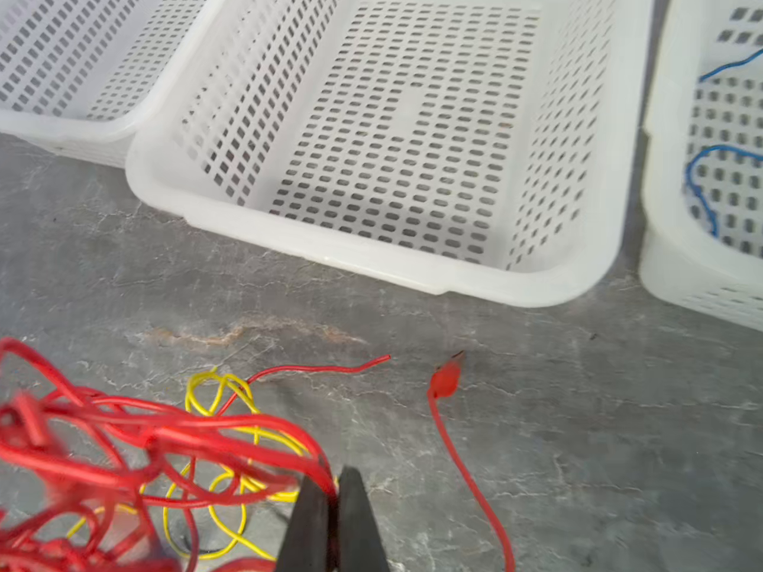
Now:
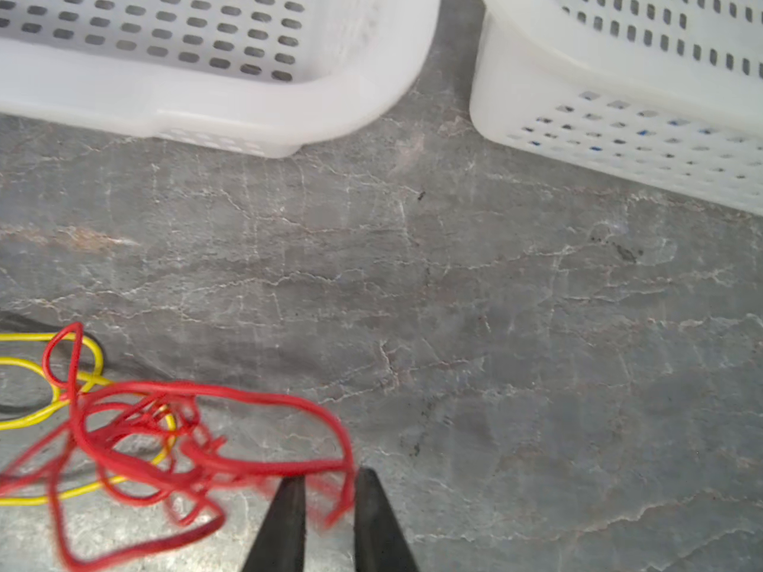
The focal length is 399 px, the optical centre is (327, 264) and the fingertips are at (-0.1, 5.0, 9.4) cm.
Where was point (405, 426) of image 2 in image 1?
[577, 536]
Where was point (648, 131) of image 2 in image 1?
out of view
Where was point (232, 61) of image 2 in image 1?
[442, 225]
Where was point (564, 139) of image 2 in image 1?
[736, 309]
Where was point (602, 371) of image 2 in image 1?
out of view
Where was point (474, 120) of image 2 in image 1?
[644, 281]
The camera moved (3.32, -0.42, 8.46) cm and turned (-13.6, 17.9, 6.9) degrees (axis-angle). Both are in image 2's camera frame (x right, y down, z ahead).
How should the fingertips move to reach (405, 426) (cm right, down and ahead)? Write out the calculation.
In image 1: (577, 536)
Lens distortion: small, but non-square pixels can throw off triangulation
Depth by eye ≈ 18.4 cm
Right of the camera ≈ 3.6 cm
Down from the camera ≈ 7.0 cm
Offset = (right, down, depth) - fingertips = (3.6, 7.0, 18.4) - (-0.1, 5.0, 9.4) = (3.7, 2.0, 9.0) cm
Would closing now pinch that exact spot? no
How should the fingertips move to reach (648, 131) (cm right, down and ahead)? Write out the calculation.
In image 1: out of view, so can't triangulate
Depth by eye ≈ 14.4 cm
Right of the camera ≈ 11.6 cm
Down from the camera ≈ -4.5 cm
Offset = (right, down, depth) - fingertips = (11.6, -4.5, 14.4) - (-0.1, 5.0, 9.4) = (11.7, -9.5, 5.0) cm
Would closing now pinch that exact spot? no
